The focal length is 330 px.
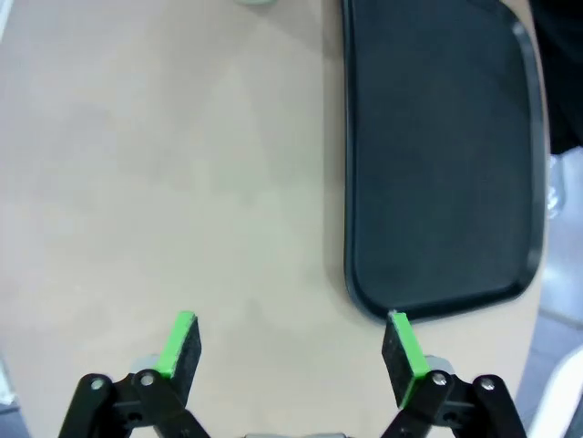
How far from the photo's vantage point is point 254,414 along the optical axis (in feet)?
0.851

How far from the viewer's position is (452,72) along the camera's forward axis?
26.9 centimetres

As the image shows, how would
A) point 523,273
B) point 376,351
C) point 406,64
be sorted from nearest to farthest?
1. point 406,64
2. point 376,351
3. point 523,273

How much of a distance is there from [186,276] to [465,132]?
280mm

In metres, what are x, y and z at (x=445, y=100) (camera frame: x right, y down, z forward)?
(0.144, -0.117, 0.270)

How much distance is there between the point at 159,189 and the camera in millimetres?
224

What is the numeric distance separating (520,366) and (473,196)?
10.16 inches

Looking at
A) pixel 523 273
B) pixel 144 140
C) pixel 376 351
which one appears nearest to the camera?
pixel 144 140

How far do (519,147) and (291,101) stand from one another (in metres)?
0.263

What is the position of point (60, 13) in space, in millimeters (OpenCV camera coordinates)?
(-193, -177, 180)

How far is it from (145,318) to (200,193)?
0.106 metres

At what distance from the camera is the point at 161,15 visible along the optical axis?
0.673 ft

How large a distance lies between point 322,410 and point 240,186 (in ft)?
0.703

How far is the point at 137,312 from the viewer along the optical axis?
9.00 inches

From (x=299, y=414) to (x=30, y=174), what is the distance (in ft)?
1.013

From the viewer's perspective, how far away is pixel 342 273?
26.5cm

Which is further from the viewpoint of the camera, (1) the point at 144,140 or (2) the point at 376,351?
(2) the point at 376,351

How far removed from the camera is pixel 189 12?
21.0 cm

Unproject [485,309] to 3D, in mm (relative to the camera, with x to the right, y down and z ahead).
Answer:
(211, 91, 308)

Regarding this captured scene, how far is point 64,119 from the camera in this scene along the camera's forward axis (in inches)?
7.80

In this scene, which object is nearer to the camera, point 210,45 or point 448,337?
point 210,45

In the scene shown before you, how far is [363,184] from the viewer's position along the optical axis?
0.257m

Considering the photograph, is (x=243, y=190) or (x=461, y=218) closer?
(x=243, y=190)
